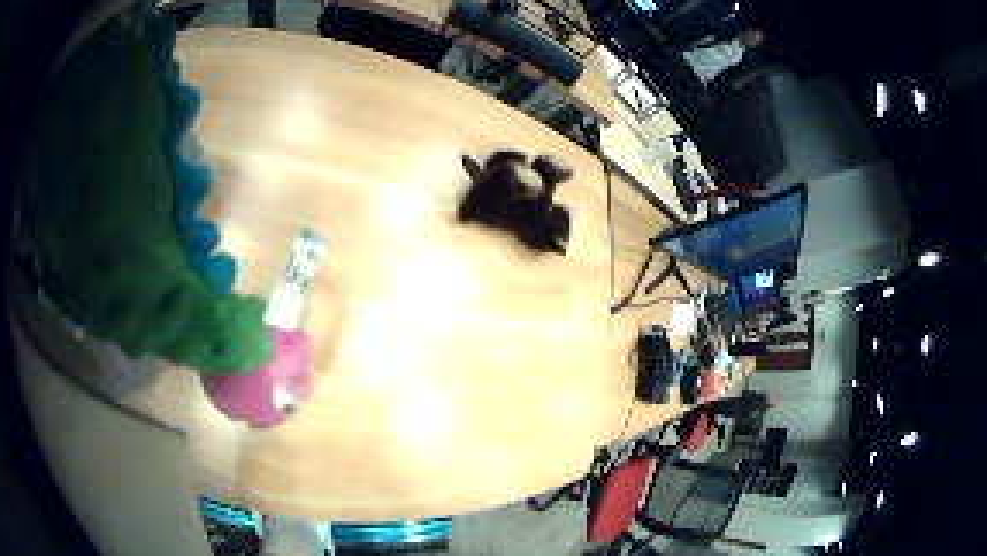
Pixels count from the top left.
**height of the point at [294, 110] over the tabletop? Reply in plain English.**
Relative to the tabletop, the height of the point at [294, 110] is 0.0 cm.

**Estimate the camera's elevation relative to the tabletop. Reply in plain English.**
The lens's height over the tabletop is 34.7 cm.

